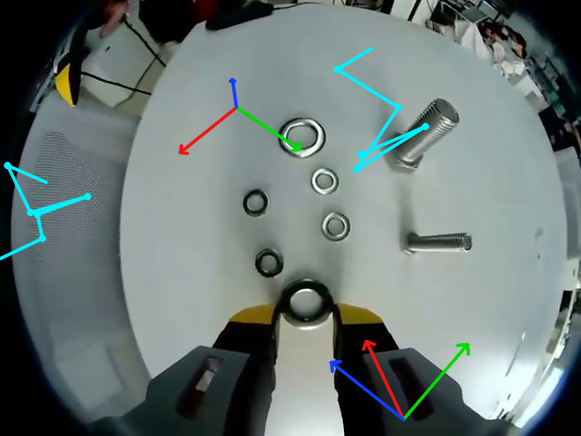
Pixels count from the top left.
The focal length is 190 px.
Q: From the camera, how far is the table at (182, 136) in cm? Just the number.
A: 14.3
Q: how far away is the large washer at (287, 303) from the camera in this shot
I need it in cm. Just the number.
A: 12.2
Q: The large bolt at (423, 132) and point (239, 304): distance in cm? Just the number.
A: 17.1
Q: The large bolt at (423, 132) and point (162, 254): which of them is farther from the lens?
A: point (162, 254)
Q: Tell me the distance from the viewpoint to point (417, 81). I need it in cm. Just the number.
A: 14.7
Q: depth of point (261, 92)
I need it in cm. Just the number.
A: 14.5
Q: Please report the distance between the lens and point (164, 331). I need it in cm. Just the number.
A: 12.5
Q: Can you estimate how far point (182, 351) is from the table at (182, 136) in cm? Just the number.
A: 19.9
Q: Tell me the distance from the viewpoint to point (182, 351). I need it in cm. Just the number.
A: 12.3
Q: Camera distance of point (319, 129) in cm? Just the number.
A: 13.9
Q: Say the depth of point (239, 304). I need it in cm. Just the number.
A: 12.7
